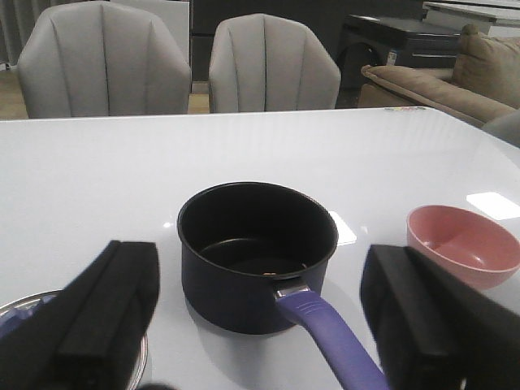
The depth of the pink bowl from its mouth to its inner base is 4.8 centimeters.
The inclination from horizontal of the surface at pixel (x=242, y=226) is 90 deg.
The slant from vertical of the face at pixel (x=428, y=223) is 29 deg.
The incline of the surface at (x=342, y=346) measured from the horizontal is 5 deg.
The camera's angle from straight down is 59 deg.
